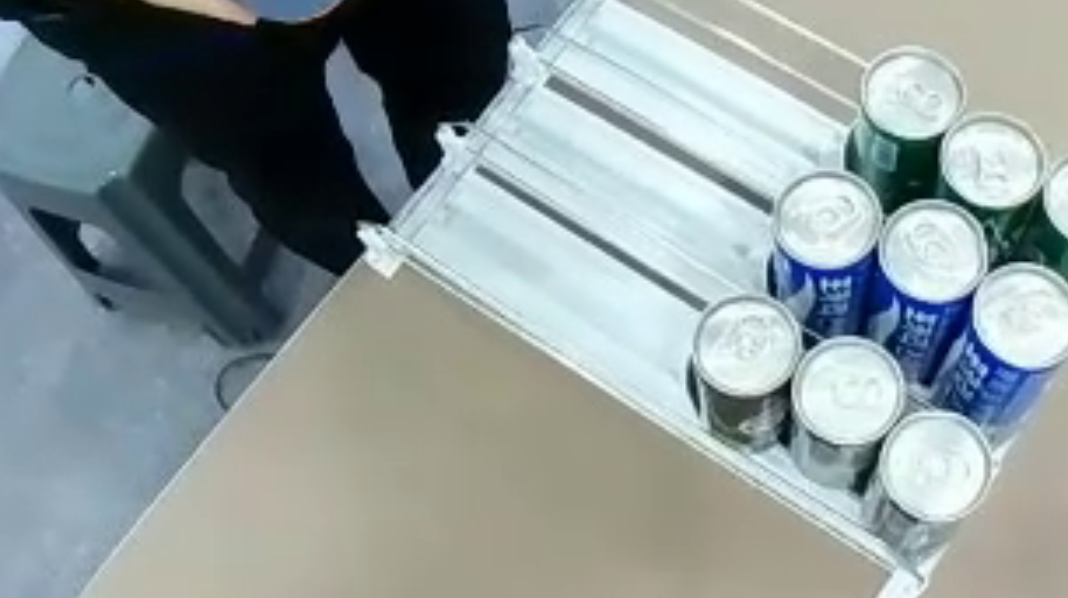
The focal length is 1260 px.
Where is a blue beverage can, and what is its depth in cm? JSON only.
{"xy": [929, 243], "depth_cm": 56.9}
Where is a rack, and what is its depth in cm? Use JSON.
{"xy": [597, 211], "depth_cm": 74.9}
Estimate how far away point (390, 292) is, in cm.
75.4
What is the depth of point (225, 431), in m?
0.736
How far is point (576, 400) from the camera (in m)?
0.716
